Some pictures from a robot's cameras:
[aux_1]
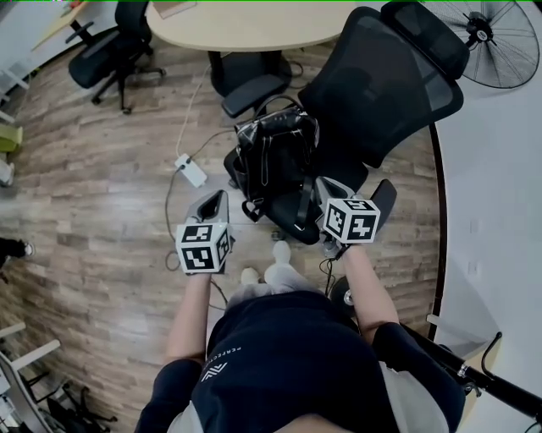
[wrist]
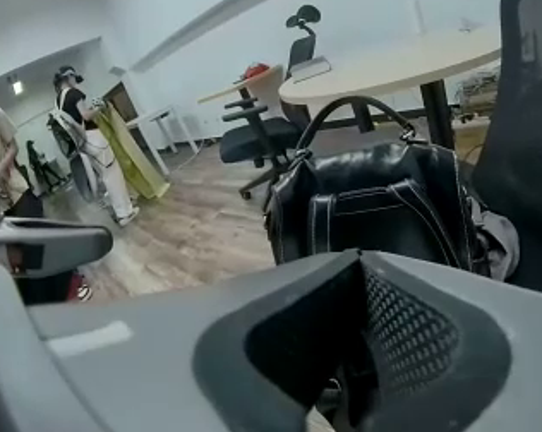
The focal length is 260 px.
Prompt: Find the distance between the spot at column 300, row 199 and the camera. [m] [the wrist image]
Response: Approximately 0.29 m

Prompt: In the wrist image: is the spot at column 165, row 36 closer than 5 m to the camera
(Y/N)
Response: Y

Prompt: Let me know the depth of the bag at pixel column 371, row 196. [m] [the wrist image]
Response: Approximately 0.25 m

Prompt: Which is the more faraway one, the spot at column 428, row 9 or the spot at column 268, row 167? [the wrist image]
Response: The spot at column 268, row 167

